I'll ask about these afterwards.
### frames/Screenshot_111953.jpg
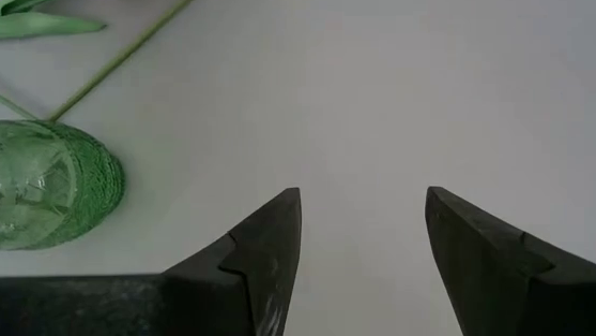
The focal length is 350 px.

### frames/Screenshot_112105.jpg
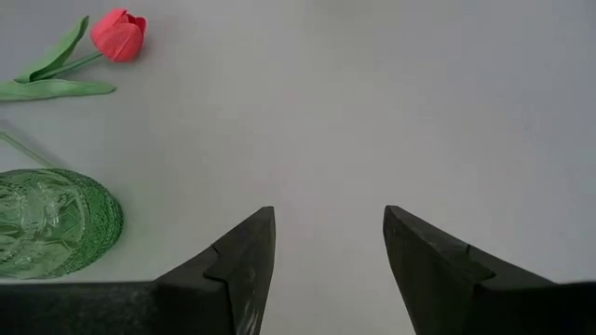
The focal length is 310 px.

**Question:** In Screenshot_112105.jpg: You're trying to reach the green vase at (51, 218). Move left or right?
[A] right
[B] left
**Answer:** [B]

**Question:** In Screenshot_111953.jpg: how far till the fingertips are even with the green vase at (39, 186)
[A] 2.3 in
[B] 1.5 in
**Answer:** [A]

